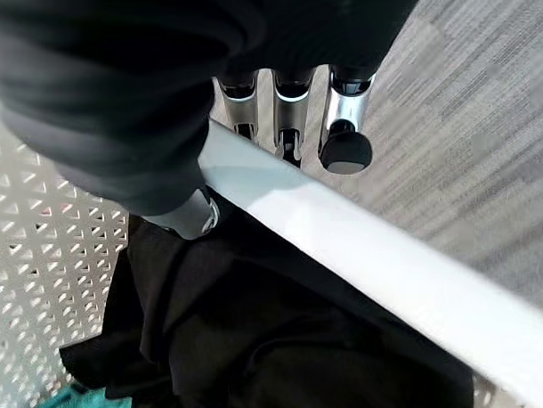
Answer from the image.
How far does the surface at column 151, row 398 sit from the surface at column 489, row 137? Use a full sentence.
The real-world distance between the surface at column 489, row 137 and the surface at column 151, row 398 is approximately 782 millimetres.

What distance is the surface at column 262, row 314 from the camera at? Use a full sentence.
In camera coordinates, the surface at column 262, row 314 has a depth of 116 millimetres.

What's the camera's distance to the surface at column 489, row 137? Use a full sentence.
Looking through the camera, the surface at column 489, row 137 is about 651 millimetres away.

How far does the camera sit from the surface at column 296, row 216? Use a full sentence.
Measured from the camera, the surface at column 296, row 216 is 93 millimetres away.

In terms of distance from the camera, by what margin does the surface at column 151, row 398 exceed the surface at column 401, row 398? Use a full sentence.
The offset in depth of the surface at column 151, row 398 relative to the surface at column 401, row 398 is 70 millimetres.

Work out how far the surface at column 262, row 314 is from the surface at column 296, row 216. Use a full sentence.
Between the surface at column 262, row 314 and the surface at column 296, row 216, the distance is 50 millimetres.

